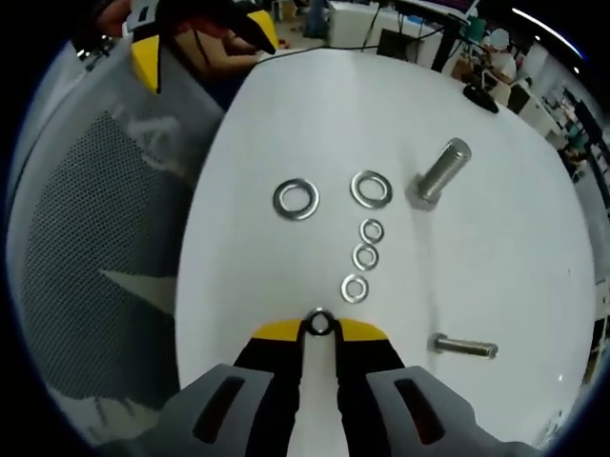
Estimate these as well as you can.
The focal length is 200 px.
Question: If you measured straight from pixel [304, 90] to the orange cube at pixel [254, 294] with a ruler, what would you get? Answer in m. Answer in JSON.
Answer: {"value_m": null}

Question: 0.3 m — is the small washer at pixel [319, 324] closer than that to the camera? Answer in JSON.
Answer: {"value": true}

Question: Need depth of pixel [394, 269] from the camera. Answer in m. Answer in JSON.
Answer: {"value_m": 0.136}

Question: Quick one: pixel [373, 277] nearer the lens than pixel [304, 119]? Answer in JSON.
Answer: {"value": true}

